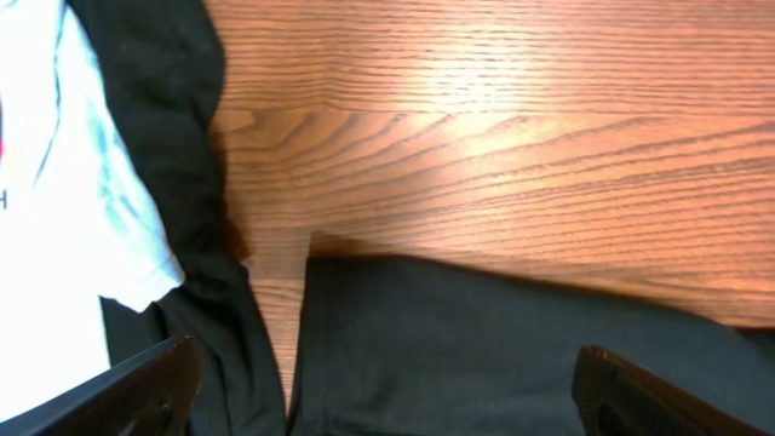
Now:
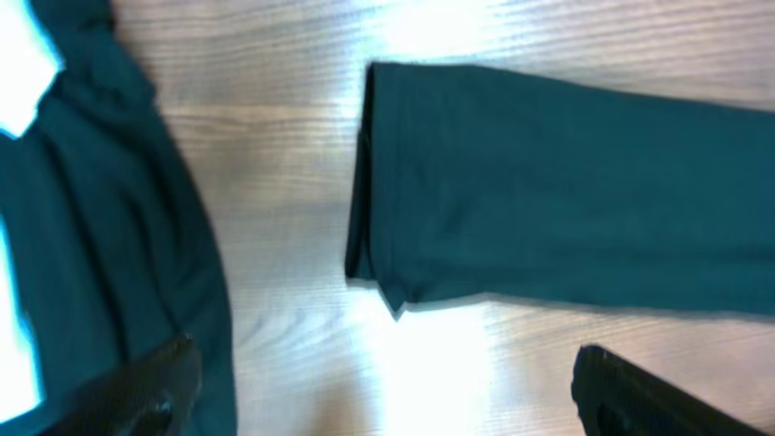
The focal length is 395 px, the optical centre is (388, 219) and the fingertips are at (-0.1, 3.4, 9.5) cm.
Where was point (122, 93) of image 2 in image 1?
[223, 281]
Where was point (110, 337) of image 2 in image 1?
out of view
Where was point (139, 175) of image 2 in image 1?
[226, 340]
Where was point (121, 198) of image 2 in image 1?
[209, 354]
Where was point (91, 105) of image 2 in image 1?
[198, 292]
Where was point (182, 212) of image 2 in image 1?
[257, 363]
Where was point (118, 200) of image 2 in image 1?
[206, 356]
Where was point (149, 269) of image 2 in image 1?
[225, 407]
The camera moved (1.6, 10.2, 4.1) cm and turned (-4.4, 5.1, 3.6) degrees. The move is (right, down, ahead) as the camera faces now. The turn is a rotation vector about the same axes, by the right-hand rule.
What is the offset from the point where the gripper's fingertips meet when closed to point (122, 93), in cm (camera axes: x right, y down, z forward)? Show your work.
In image 1: (223, 281)
Lens distortion: small
Without the rotation = (223, 281) rotated by (4.4, -5.1, -3.6) degrees = (185, 264)
Parallax in y = 264 − 93 = 171 px
Pixels from centre = 264 − 219 = 45 px
Depth = (focal length × move down − pixels from centre × move ahead) / parallax = (395 × 10.2 − 45 × 4.1) / 171 = (4029 − 184.5) / 171 = 3844.5 / 171 = 22.5 cm
Right of the camera ≈ -15.4 cm
Down from the camera ≈ -7.2 cm
Offset = (right, down, depth) − fingertips = (-15.4, -7.2, 22.5) − (-0.1, 3.4, 9.5) = (-15.3, -10.6, 13.0) cm
Between the fingers? no
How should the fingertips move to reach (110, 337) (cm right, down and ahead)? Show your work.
In image 1: out of view, so can't triangulate
Depth ≈ 27.0 cm
Right of the camera ≈ -19.3 cm
Down from the camera ≈ 8.2 cm
Offset = (right, down, depth) − fingertips = (-19.3, 8.2, 27.0) − (-0.1, 3.4, 9.5) = (-19.2, 4.8, 17.5) cm
Between the fingers? no
